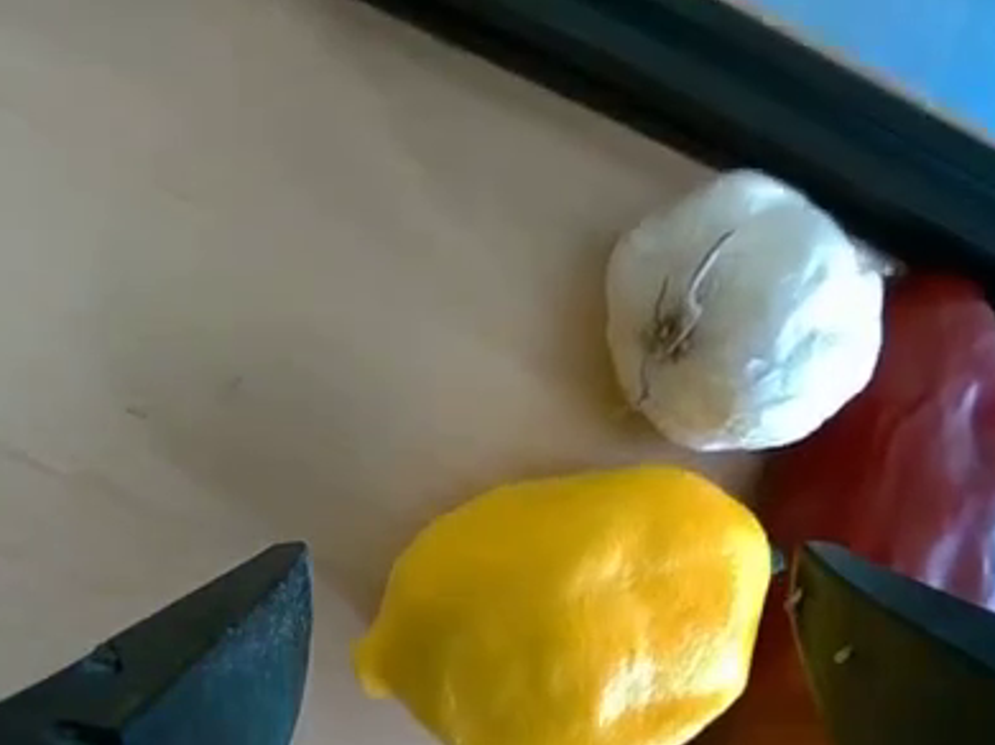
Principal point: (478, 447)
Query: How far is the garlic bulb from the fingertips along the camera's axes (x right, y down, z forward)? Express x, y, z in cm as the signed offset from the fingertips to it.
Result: (3.2, -4.2, 2.0)
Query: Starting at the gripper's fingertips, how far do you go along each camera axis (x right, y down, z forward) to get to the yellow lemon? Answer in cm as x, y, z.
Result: (0.2, 1.0, 1.0)
